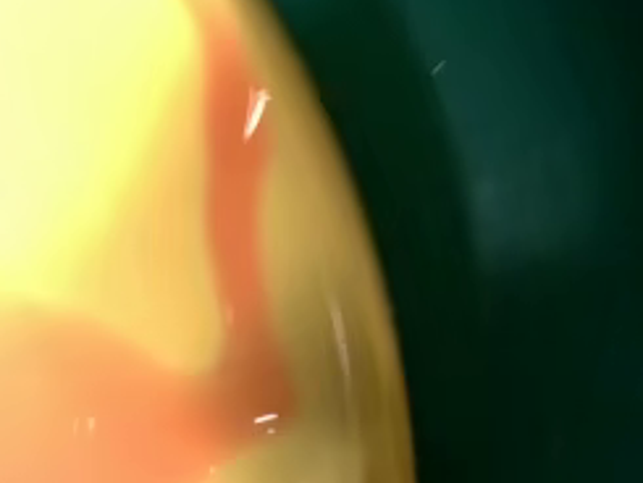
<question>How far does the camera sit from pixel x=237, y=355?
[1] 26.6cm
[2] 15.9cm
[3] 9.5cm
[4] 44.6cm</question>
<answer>3</answer>
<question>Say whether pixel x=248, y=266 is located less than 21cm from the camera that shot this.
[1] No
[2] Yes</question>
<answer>2</answer>
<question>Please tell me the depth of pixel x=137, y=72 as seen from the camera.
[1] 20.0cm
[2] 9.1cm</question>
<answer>2</answer>
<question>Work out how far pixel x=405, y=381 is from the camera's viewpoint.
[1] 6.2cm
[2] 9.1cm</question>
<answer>2</answer>
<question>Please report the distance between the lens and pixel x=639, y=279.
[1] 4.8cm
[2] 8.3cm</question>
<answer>2</answer>
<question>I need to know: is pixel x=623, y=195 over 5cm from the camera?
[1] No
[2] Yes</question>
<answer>2</answer>
